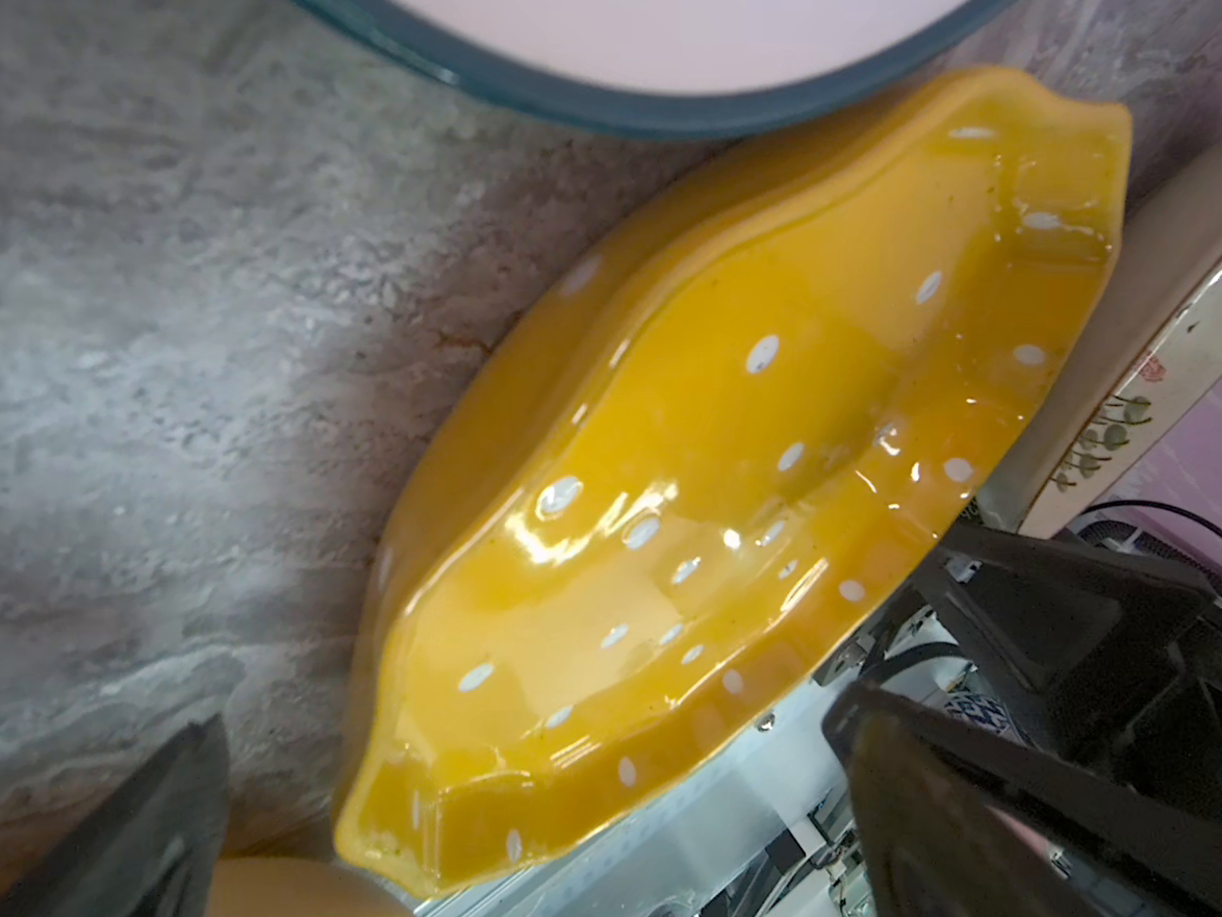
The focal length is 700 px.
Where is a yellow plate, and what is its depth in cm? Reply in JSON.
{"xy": [737, 423], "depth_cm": 13.6}
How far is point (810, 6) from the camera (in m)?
0.077
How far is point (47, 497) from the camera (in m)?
0.079
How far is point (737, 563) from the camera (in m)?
0.177
